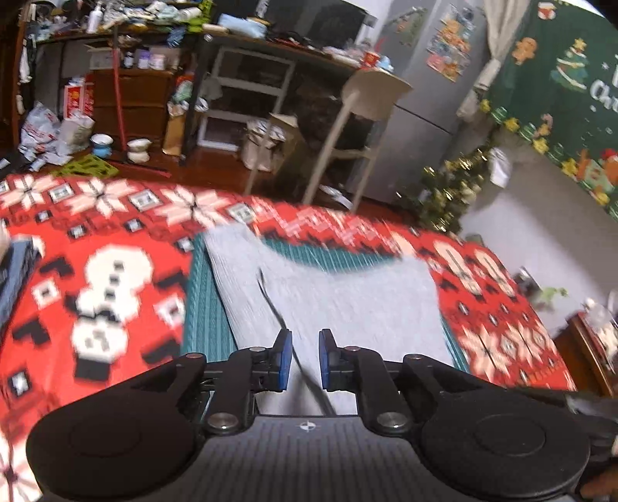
how far away is the grey garment at (339, 294) from the camera in this shot
Reply in plain English.
It's roughly 282 millimeters from the lens.
how far away is pixel (395, 227) from the camera in this shot
Reply in plain English.
It's roughly 479 millimeters from the lens.
how far away is pixel (284, 37) from the camera in this shot
Reply in plain English.
It's roughly 1289 millimeters from the lens.
how far away is pixel (458, 336) from the camera in this shot
Reply in plain English.
It's roughly 323 millimeters from the lens.
how far away is pixel (329, 116) from the camera in this shot
Reply in plain English.
It's roughly 840 millimeters from the lens.
how far away is pixel (426, 79) from the camera in this shot
Reply in plain English.
It's roughly 1178 millimeters from the lens.
What depth does the camera see pixel (379, 306) at? Reply in plain English.
Somewhere near 288 millimeters.
How far does pixel (267, 248) lie from the point of view of this shot? Reply in plain English.
Approximately 298 millimeters.
